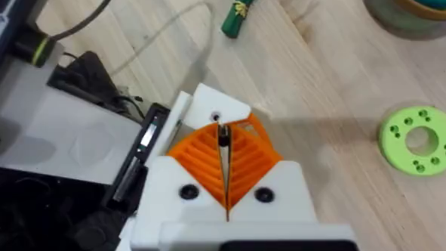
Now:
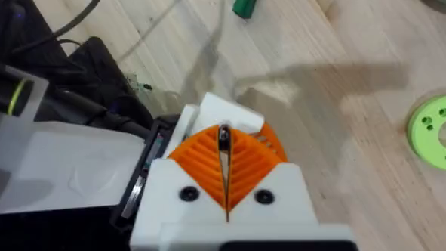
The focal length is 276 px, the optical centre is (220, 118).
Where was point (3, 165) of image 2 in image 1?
[15, 118]
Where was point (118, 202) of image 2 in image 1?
[111, 183]
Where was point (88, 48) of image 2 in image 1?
[83, 61]
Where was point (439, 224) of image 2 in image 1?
[413, 230]
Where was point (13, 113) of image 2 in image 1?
[37, 63]
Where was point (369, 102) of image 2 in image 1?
[343, 114]
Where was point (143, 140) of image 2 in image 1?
[139, 124]
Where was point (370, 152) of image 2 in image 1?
[346, 160]
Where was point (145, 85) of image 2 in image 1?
[136, 97]
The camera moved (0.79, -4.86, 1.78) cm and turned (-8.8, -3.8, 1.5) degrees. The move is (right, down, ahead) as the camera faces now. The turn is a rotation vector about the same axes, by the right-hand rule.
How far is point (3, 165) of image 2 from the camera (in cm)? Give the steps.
In image 1: (15, 118)
Lens distortion: small
Corrected for the turn = (15, 118) rotated by (8.8, 3.8, -1.5) degrees = (40, 81)
Shift in y = 81 - 165 = -84 px
Pixels from centre = 81 - 118 = -37 px
Depth = (focal length × move down - pixels from centre × move ahead) / shift = (276 × (-4.86) - (-37) × 1.78) / (-84) = (-1341.36 - (-65.86)) / (-84) = -1275.5 / (-84) = 15.2 cm
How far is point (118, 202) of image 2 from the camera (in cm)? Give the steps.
In image 1: (111, 183)
Lens distortion: small
Corrected for the turn = (111, 183) rotated by (8.8, 3.8, -1.5) degrees = (135, 141)
Shift in y = 141 - 202 = -61 px
Pixels from centre = 141 - 118 = 23 px
Depth = (focal length × move down - pixels from centre × move ahead) / shift = (276 × (-4.86) - 23 × 1.78) / (-61) = (-1341.36 - 40.94) / (-61) = -1382.3 / (-61) = 22.7 cm
